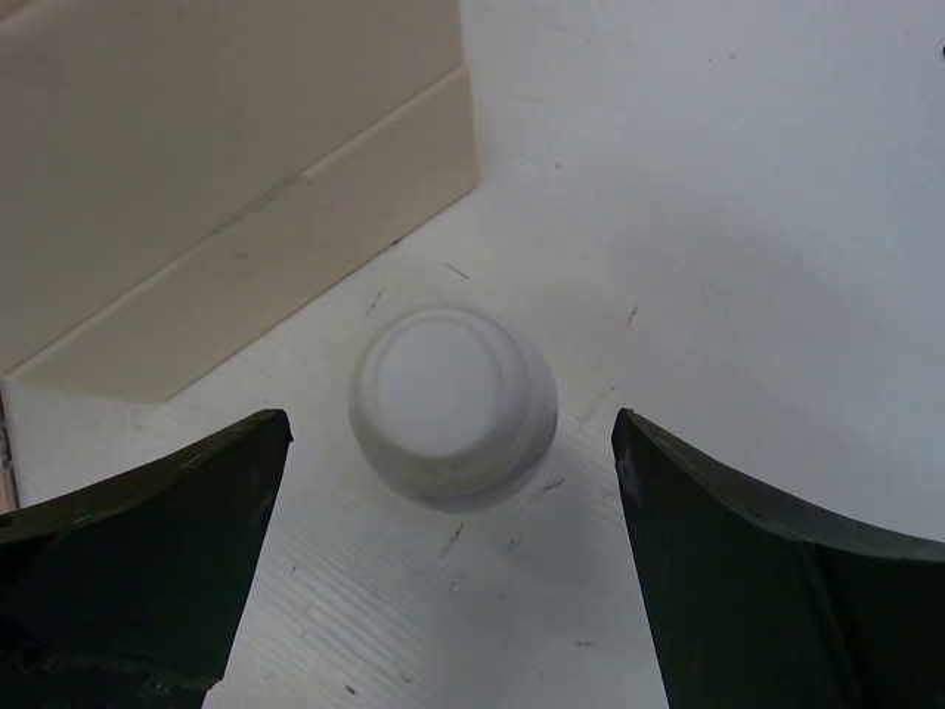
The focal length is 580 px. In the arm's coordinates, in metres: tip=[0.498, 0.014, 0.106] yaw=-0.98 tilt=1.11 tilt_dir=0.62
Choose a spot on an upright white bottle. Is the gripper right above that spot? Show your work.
Upright white bottle: at (455, 406)
Going straight down, the gripper lands at: (448, 427)
Error right in the image: about 0.007 m
Error up in the image: about -0.004 m
Image right, in the arm's axes = (cos(yaw), sin(yaw)) = (cos(-0.98), sin(-0.98)) = (0.557, -0.830)
Image up, in the arm's axes = (-sin(yaw), cos(yaw)) = (0.830, 0.557)
Move = error right * image right + error up * image up = 0.007 * (0.557, -0.830) + (-0.004) * (0.830, 0.557) = (0.001, -0.008) m
New position = tip + move = (0.498, 0.014) + (0.001, -0.008) = (0.499, 0.006) m
Distance to move = sqrt(0.001^2 + (-0.008)^2) = 0.008 m
Lined up (within 0.02 m)? 0.008 < 0.02, so yes
